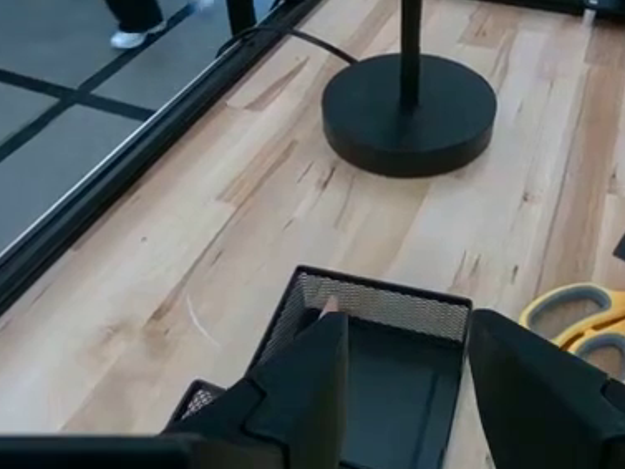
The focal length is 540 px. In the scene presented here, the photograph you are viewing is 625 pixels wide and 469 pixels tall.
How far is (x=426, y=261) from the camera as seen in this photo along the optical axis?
37.2cm

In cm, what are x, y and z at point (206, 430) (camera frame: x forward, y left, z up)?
(6.1, 1.2, -2.2)

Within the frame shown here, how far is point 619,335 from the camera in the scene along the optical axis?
0.309 metres

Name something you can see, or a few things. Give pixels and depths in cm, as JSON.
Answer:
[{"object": "yellow-handled scissors", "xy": [592, 320], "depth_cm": 31.8}]

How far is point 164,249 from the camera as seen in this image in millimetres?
402

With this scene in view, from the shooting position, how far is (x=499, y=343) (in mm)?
85

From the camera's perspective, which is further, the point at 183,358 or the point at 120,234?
the point at 120,234

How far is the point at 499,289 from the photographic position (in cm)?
35.0

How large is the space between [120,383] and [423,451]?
183mm

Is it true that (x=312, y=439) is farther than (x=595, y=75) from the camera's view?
No

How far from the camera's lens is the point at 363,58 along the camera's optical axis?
0.562m

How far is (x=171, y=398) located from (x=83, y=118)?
1.874 meters

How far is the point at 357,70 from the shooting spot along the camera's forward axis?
497mm

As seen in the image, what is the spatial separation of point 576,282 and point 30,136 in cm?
197.9

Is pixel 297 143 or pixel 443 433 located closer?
pixel 443 433

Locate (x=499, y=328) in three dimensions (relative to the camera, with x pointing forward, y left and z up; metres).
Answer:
(0.091, -0.033, -0.017)

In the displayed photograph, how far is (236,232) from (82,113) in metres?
1.819

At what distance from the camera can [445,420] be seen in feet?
0.956
